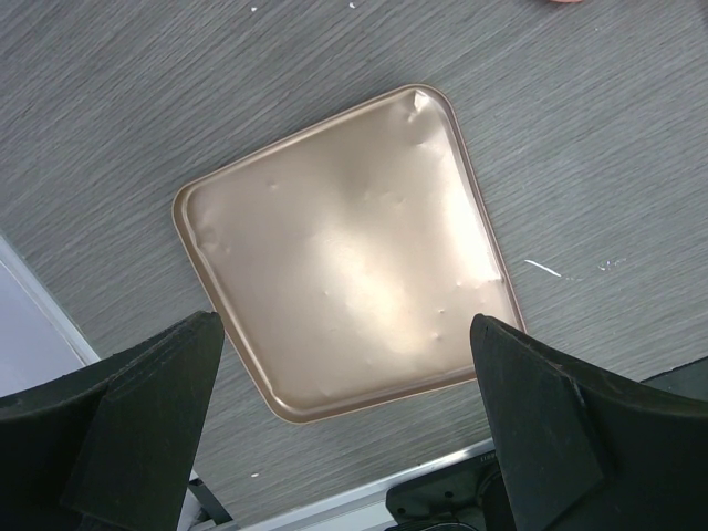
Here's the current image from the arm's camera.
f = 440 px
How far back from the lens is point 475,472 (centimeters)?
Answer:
31.5
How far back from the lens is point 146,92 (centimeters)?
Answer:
26.5
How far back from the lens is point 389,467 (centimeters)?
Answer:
33.1
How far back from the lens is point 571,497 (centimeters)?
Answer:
8.3
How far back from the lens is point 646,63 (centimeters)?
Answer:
22.3
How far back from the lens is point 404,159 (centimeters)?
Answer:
25.6
